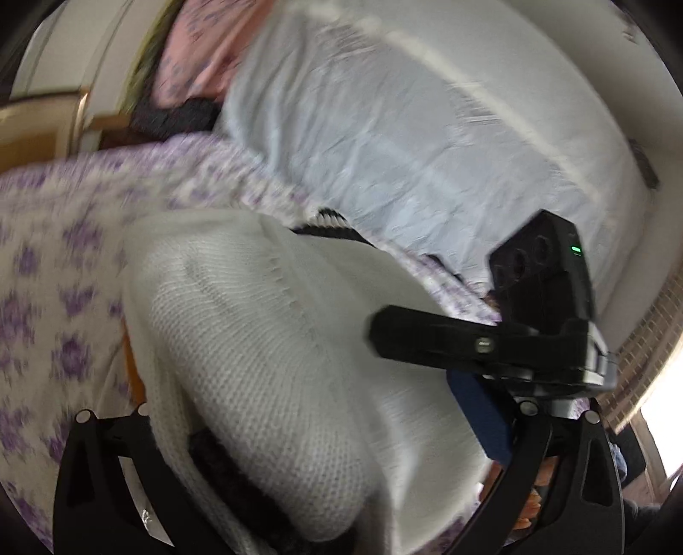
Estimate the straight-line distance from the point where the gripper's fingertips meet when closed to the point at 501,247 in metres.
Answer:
0.148

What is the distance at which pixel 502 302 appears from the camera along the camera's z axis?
175 mm

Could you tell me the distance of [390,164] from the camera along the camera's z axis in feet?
2.421

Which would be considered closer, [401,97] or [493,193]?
[401,97]

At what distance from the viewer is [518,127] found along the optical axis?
0.623m

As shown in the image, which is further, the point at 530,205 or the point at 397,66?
the point at 530,205

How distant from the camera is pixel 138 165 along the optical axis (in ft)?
1.350

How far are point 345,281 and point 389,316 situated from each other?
2.18 inches

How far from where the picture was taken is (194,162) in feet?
1.827

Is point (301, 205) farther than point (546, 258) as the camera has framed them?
Yes

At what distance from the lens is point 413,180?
75.7cm

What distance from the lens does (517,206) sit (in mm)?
744

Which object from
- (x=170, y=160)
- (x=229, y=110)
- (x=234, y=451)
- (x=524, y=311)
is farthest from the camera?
(x=229, y=110)

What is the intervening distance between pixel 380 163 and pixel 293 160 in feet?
0.892

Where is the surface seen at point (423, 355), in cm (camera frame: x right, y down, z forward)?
(2.8, 2.5, 8.2)

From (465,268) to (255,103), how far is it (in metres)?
0.919

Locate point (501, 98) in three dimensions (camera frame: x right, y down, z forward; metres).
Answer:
(0.541, -0.606, 0.587)

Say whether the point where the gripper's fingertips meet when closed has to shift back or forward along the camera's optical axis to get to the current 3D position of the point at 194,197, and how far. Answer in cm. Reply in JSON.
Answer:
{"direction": "forward", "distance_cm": 31.7}

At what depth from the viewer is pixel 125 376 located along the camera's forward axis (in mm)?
154

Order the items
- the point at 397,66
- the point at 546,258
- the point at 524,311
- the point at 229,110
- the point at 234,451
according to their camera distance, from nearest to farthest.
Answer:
1. the point at 234,451
2. the point at 546,258
3. the point at 524,311
4. the point at 397,66
5. the point at 229,110

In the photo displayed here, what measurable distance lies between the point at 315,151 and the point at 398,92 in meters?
0.320

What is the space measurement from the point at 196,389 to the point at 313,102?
822mm

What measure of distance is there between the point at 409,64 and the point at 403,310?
32.93 inches

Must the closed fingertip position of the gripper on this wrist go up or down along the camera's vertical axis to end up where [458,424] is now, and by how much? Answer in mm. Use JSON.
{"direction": "down", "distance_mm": 30}

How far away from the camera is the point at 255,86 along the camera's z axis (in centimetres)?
64.7

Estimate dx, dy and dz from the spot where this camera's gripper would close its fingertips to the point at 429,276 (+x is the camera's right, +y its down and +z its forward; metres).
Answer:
(0.261, -0.047, 0.594)

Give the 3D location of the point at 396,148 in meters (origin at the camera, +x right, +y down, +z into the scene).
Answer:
(0.176, -0.400, 0.713)
